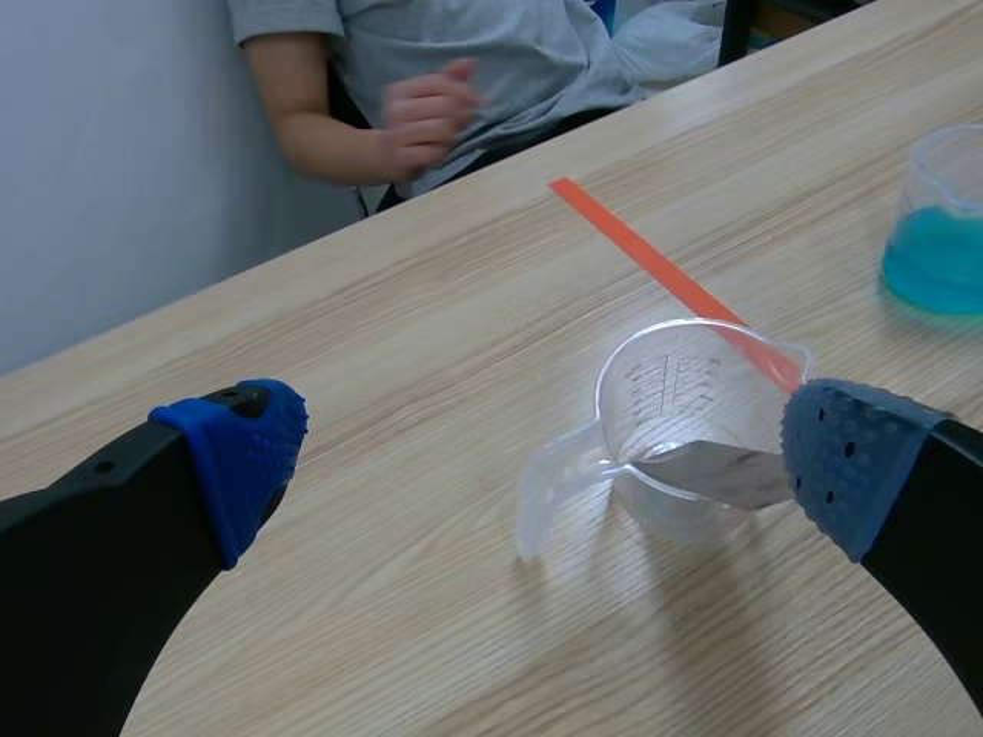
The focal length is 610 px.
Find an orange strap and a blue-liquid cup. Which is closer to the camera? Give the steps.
Orange strap: at (776, 367), depth ≈ 27.9 cm
Blue-liquid cup: at (933, 257), depth ≈ 35.3 cm
Compare the depths: 27.9 < 35.3
Answer: orange strap
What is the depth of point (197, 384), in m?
0.435
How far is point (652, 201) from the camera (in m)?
0.495
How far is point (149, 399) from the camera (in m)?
0.432
